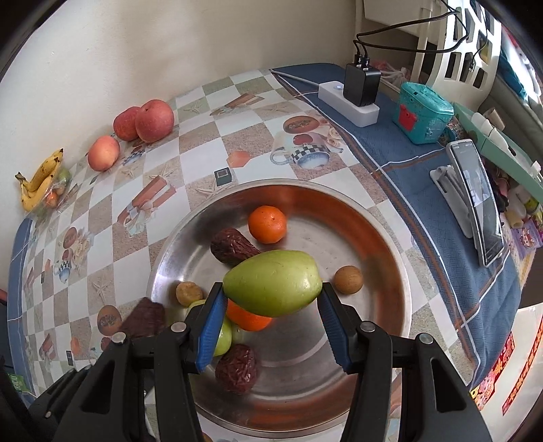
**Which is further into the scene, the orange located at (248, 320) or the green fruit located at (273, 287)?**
the orange

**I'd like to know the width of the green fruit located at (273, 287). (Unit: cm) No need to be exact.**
5 centimeters

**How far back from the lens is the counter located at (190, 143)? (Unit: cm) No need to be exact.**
27 centimeters

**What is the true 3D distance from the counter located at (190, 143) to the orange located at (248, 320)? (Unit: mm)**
257 millimeters

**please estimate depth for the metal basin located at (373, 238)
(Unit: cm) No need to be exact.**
17 centimeters

